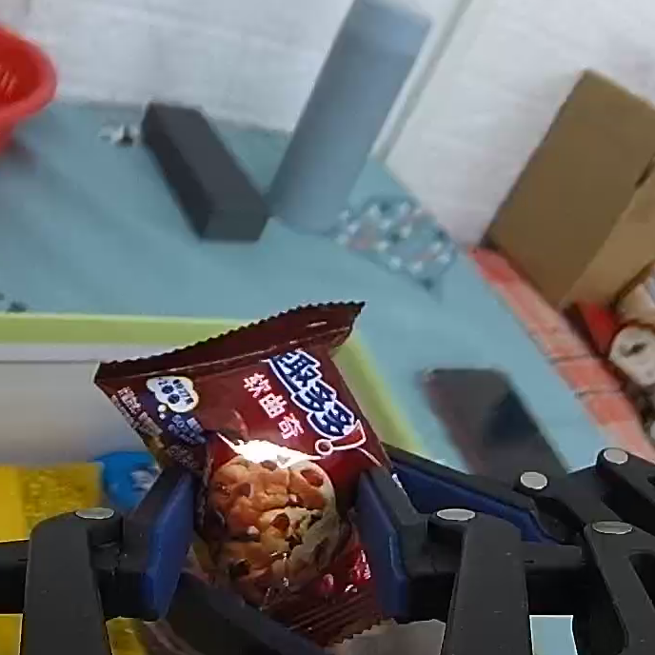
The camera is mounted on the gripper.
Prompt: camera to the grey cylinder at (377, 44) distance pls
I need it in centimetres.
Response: roughly 46 cm

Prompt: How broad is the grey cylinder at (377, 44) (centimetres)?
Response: roughly 6 cm

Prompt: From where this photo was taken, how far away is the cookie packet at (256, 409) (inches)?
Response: roughly 6 in

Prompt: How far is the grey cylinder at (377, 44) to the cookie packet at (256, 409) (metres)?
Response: roughly 0.38 m

